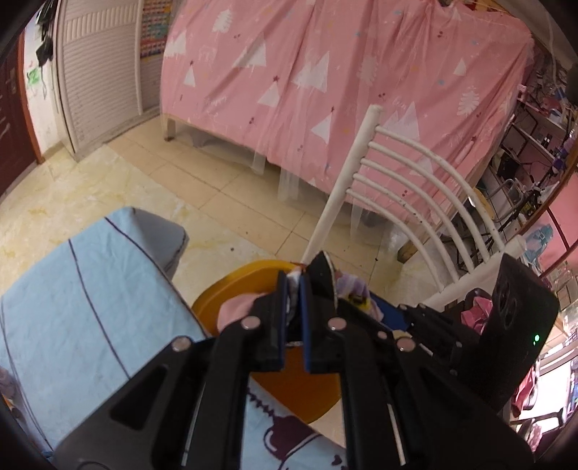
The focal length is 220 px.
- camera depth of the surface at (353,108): 93.3cm.
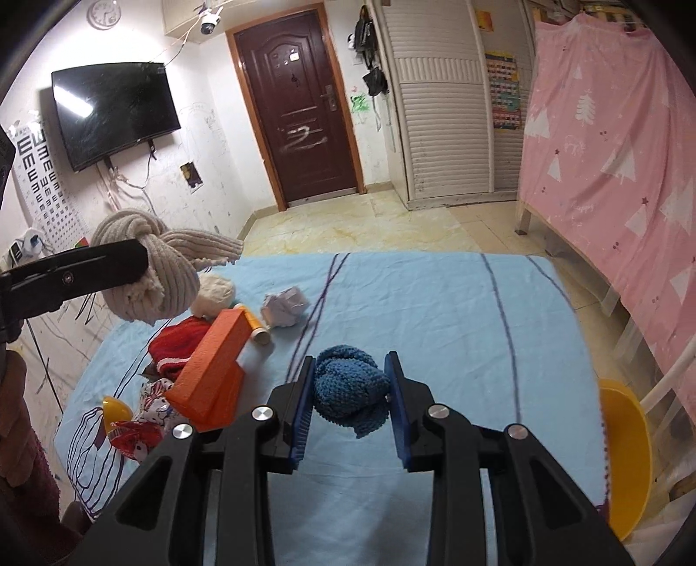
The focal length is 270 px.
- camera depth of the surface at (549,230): 138.8cm.
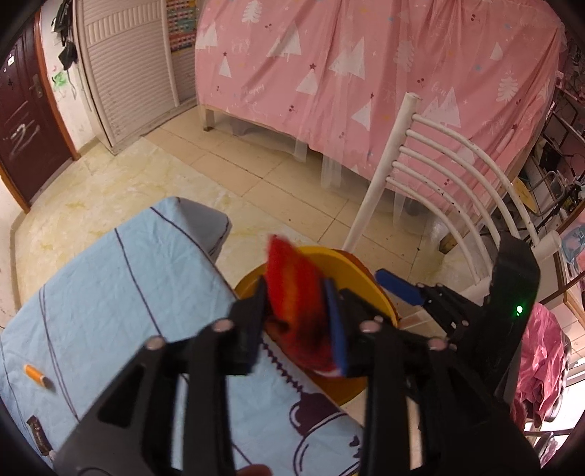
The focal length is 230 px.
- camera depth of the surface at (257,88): 113.2cm.
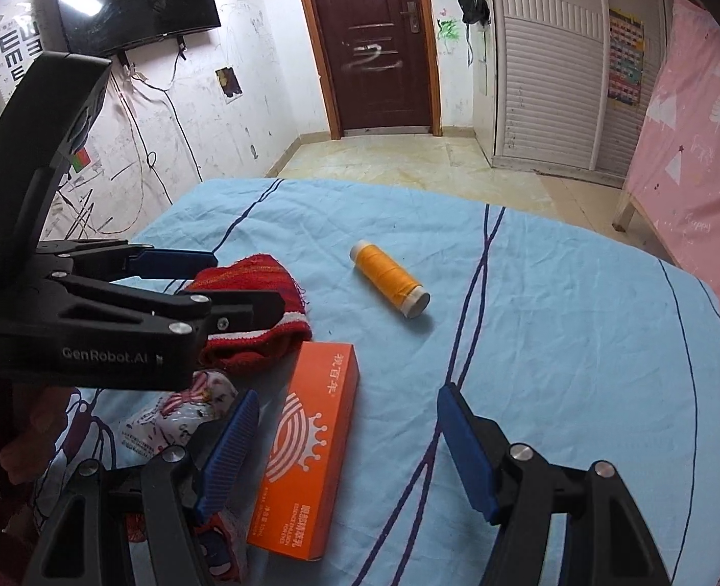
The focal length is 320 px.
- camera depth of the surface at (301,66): 196.5cm.
